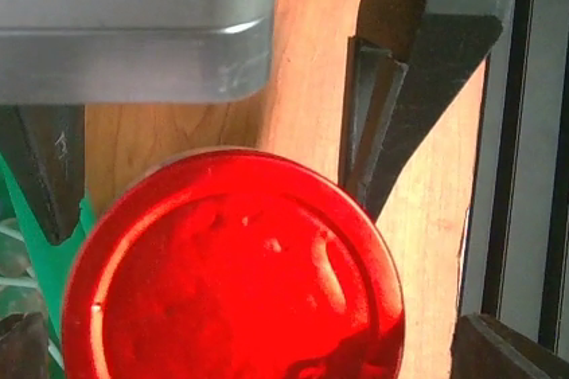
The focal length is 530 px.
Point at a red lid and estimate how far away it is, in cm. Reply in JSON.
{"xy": [233, 324], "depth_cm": 9.9}
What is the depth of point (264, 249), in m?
0.102
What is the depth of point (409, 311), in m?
0.230
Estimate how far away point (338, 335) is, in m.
0.101
